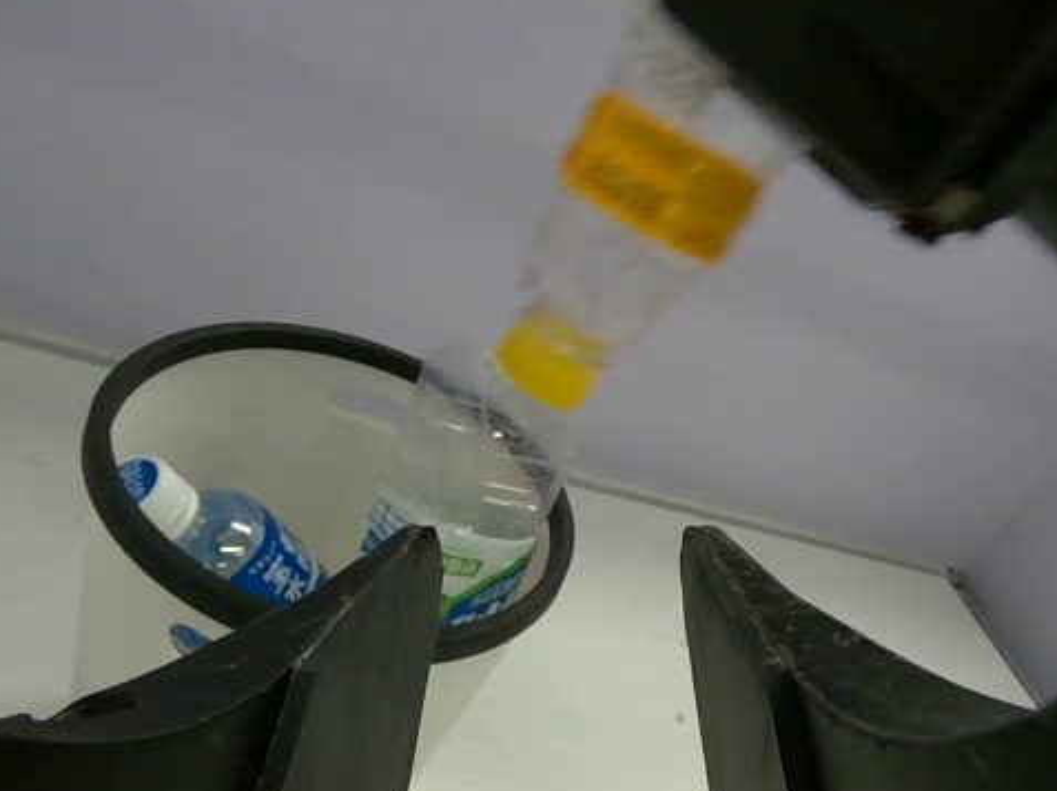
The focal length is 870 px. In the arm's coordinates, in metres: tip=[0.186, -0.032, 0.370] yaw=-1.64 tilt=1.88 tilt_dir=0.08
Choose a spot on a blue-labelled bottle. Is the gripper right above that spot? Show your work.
Blue-labelled bottle: at (233, 535)
Going straight down, the gripper lands: below the picture
Error right in the picture ≈ -0.077 m
Error up in the picture ≈ 0.166 m
Picture right, in the arm's axes = (cos(yaw), sin(yaw)) = (cos(-1.64), sin(-1.64)) = (-0.069, -0.998)
Picture up, in the arm's axes = (-sin(yaw), cos(yaw)) = (0.998, -0.069)
Move = error right × picture right + error up × picture up = -0.077 × (-0.069, -0.998) + 0.166 × (0.998, -0.069) = (0.171, 0.065) m
Target = tip + move = (0.186, -0.032) + (0.171, 0.065) = (0.357, 0.033) m
Length of the move = √(0.171² + 0.065²) = 0.183 m
Lined up (within 0.02 m)? 0.183 ≥ 0.02, so no
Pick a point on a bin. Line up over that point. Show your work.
Bin: at (122, 424)
Going straight down, the gripper lands: below the picture
Error right in the picture ≈ -0.127 m
Error up in the picture ≈ 0.163 m
Picture right, in the arm's axes = (cos(yaw), sin(yaw)) = (cos(-1.64), sin(-1.64)) = (-0.069, -0.998)
Picture up, in the arm's axes = (-sin(yaw), cos(yaw)) = (0.998, -0.069)
Move = error right × picture right + error up × picture up = -0.127 × (-0.069, -0.998) + 0.163 × (0.998, -0.069) = (0.171, 0.115) m
Target = tip + move = (0.186, -0.032) + (0.171, 0.115) = (0.357, 0.083) m
Length of the move = √(0.171² + 0.115²) = 0.206 m
Lined up before the move (within 0.02 m)? 0.206 ≥ 0.02, so no
